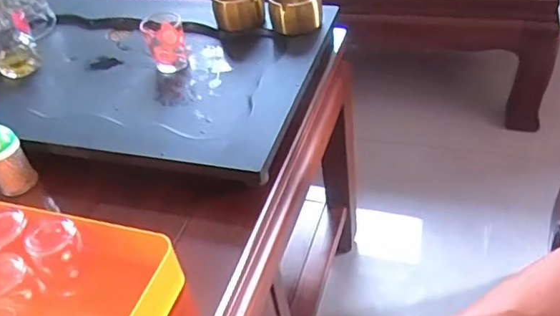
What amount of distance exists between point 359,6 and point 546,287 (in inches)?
42.42

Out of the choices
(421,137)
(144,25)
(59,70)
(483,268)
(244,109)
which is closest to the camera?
(244,109)

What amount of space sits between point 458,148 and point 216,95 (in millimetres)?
853

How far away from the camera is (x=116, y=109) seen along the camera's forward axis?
0.73m

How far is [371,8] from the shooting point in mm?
1338

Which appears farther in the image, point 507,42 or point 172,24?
point 507,42

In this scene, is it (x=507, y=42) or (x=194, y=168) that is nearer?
(x=194, y=168)

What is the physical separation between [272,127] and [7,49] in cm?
43.9

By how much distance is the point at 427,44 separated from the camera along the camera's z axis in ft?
4.53

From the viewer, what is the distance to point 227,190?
68.4cm

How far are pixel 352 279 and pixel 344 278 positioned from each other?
0.75 inches

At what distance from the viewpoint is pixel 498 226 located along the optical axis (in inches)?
48.64

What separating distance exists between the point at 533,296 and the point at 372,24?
3.598 feet

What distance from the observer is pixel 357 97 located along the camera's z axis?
60.04 inches

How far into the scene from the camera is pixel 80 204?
2.488ft

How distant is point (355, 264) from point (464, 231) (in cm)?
26.7

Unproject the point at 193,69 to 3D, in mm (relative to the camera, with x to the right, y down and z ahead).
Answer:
(-121, -125, 775)

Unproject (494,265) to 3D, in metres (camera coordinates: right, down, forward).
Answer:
(0.472, 0.236, 1.192)

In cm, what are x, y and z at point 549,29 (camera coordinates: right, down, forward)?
(61.5, -29.4, 122.6)

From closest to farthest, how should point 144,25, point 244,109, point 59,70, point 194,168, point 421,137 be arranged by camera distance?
1. point 194,168
2. point 244,109
3. point 144,25
4. point 59,70
5. point 421,137

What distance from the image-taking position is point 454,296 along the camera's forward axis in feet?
3.68

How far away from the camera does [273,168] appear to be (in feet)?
2.23
